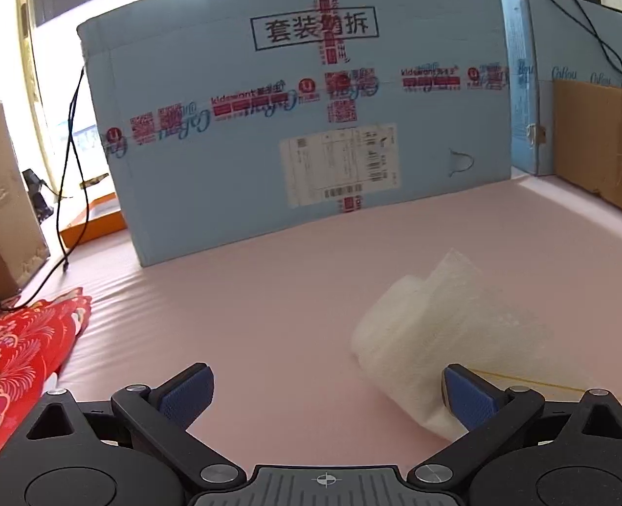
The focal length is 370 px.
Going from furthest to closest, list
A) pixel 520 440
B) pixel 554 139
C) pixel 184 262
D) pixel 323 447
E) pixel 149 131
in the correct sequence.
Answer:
pixel 554 139 → pixel 184 262 → pixel 149 131 → pixel 323 447 → pixel 520 440

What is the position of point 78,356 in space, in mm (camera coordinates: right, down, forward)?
(-193, 81, 248)

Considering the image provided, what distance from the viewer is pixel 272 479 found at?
0.176ft

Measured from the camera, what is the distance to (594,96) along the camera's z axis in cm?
30.7

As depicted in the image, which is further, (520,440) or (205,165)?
(205,165)

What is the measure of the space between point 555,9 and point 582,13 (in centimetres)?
6.1

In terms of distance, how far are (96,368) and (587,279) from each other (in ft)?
1.261

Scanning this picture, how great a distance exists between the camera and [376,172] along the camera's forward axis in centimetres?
39.5

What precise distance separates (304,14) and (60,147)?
2133 millimetres

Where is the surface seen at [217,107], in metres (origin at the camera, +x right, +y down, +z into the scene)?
(-0.092, -0.143, 0.332)

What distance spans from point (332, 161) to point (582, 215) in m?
0.285

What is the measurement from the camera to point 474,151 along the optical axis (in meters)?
0.407

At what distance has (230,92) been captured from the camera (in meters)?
0.329

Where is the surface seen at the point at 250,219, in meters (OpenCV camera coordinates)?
(-0.064, -0.036, 0.385)

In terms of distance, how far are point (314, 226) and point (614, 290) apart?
295mm

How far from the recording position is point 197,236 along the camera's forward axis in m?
0.377

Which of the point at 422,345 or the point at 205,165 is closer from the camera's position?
the point at 422,345

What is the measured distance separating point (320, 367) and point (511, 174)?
1.373ft

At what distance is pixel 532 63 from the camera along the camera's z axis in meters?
0.373

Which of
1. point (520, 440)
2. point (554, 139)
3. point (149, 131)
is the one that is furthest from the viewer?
point (554, 139)

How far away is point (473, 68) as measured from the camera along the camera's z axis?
362mm

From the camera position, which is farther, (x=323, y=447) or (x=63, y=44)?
(x=63, y=44)

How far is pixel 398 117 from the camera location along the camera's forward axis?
37.4cm
